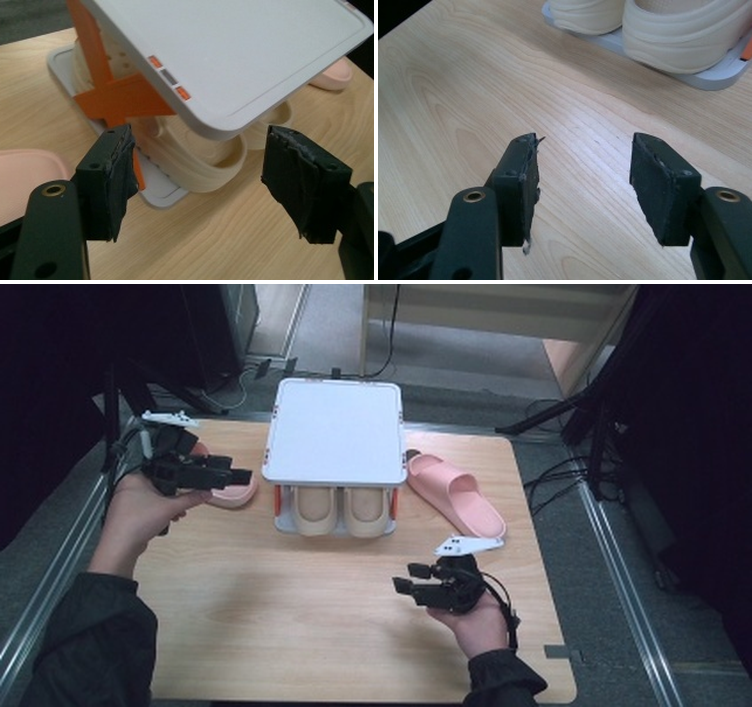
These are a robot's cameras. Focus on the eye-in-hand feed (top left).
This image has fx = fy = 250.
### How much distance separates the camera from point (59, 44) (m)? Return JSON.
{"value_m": 0.355}

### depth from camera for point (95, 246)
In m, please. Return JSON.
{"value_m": 0.244}

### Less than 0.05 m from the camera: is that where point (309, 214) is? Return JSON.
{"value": false}

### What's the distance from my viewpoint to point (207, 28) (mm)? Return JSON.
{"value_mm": 182}

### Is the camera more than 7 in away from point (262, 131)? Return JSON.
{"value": true}

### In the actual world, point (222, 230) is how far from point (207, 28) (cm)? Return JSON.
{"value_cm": 21.5}

